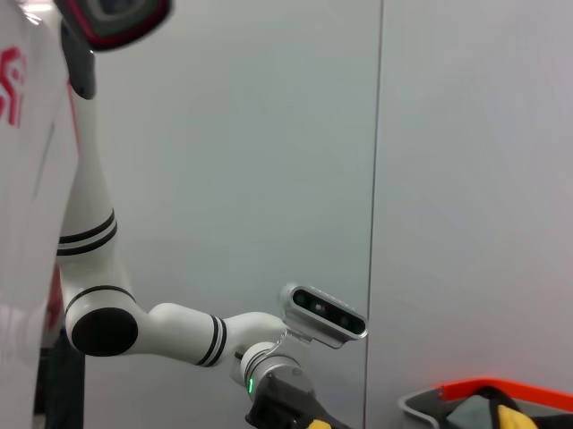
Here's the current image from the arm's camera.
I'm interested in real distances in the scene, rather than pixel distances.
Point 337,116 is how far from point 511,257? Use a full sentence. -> Point 337,116 lies at a distance from point 511,257 of about 33.6 cm.
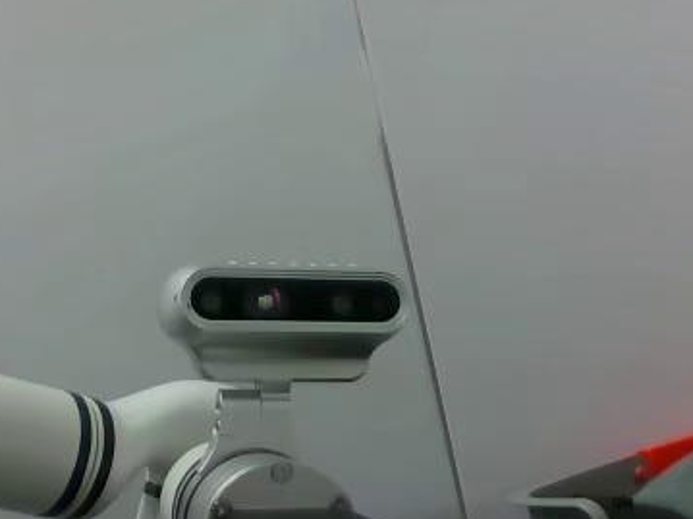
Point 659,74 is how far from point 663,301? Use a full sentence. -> Point 659,74 lies at a distance from point 663,301 of about 13.5 cm.
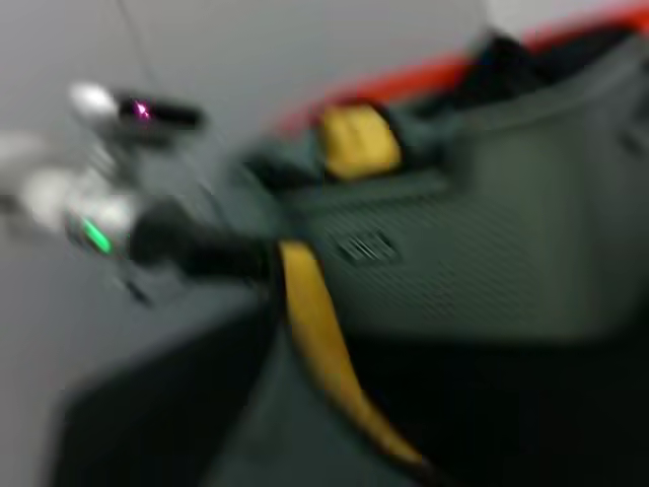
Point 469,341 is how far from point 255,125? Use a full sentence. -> Point 469,341 lies at a distance from point 255,125 of about 35.3 cm.
